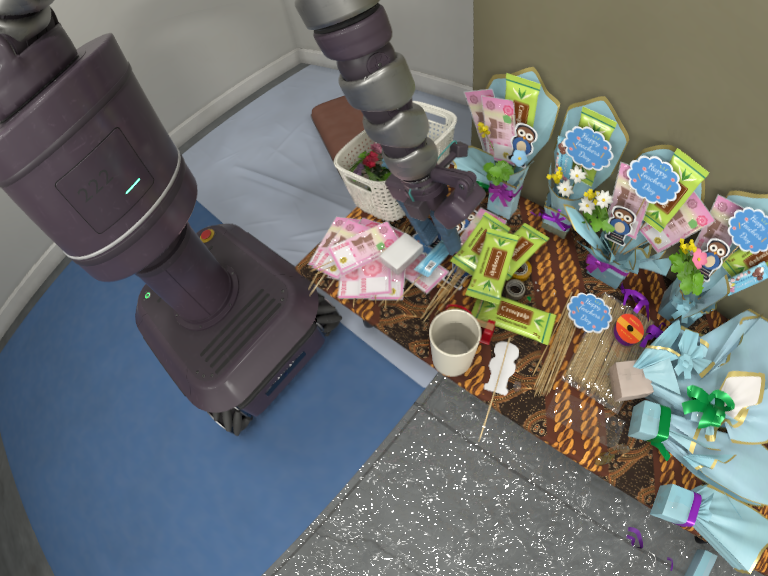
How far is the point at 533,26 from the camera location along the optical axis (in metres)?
0.508

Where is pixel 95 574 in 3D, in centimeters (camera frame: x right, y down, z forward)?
(-87.4, 86.7, 67.6)

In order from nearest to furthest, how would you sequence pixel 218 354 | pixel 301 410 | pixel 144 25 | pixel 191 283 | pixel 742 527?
pixel 742 527 < pixel 191 283 < pixel 218 354 < pixel 301 410 < pixel 144 25

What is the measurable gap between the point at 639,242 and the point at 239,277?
902mm

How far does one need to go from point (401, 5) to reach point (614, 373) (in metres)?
1.540

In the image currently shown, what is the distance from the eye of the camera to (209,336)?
829 mm

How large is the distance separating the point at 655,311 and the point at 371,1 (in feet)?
2.459

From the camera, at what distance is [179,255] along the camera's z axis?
2.231 feet

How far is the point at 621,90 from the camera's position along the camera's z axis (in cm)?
48.9

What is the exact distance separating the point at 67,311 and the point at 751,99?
2100mm

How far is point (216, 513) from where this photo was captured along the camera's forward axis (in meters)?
0.788

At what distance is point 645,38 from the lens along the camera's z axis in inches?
15.40

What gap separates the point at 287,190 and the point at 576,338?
109.2cm

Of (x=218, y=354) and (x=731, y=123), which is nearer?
(x=731, y=123)

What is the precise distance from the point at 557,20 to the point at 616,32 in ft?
0.334

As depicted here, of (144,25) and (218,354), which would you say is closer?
(218,354)

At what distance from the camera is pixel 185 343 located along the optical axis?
82.6 cm

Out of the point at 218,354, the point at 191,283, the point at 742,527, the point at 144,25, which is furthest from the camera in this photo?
the point at 144,25

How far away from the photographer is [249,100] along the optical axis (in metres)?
1.790

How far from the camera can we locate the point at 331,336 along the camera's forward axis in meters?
1.014

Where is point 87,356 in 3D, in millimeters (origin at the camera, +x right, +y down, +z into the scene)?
(-1081, 250, 1079)

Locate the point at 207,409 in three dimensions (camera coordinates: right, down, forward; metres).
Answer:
(-0.406, 0.279, 0.781)

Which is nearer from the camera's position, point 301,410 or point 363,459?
point 363,459
